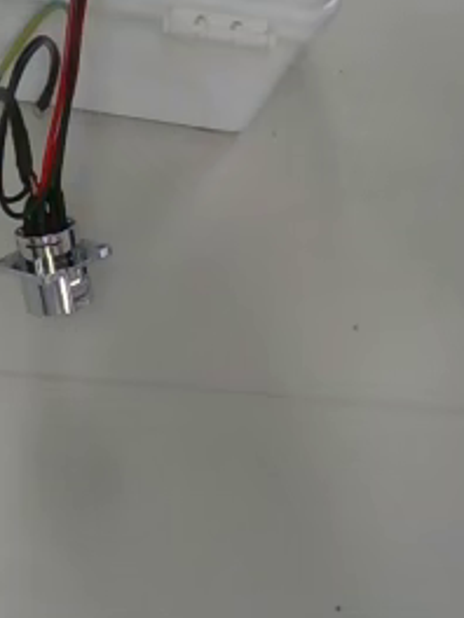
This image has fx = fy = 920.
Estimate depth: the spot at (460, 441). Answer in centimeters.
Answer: 43.2 centimeters.
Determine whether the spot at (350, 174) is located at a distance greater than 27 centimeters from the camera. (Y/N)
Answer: Y.
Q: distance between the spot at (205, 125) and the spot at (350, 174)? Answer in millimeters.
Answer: 82 millimeters.
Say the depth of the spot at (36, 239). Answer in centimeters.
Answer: 31.5 centimeters.
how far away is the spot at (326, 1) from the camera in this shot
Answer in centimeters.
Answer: 38.0 centimeters.
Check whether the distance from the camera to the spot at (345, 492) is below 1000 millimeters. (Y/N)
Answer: Y.
